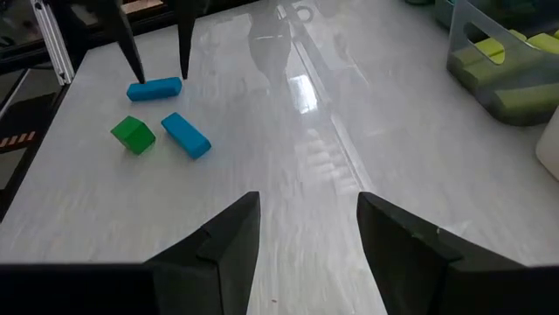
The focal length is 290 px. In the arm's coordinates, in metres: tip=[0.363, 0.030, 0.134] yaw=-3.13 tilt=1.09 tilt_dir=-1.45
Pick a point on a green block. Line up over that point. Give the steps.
Green block: at (131, 131)
Where the gripper would land: (331, 302)
Error right in the picture: about -0.203 m
Error up in the picture: about 0.178 m
Picture right, in the arm's axes = (cos(yaw), sin(yaw)) = (cos(-3.13), sin(-3.13)) = (-1.000, -0.012)
Picture up, in the arm's axes = (-sin(yaw), cos(yaw)) = (0.012, -1.000)
Move = error right * picture right + error up * picture up = -0.203 * (-1.000, -0.012) + 0.178 * (0.012, -1.000) = (0.205, -0.176) m
Target = tip + move = (0.363, 0.030) + (0.205, -0.176) = (0.568, -0.146) m
Length of the move = sqrt(0.205^2 + (-0.176)^2) = 0.270 m
Lined up before the move (within 0.02 m)? 0.270 >= 0.02, so no
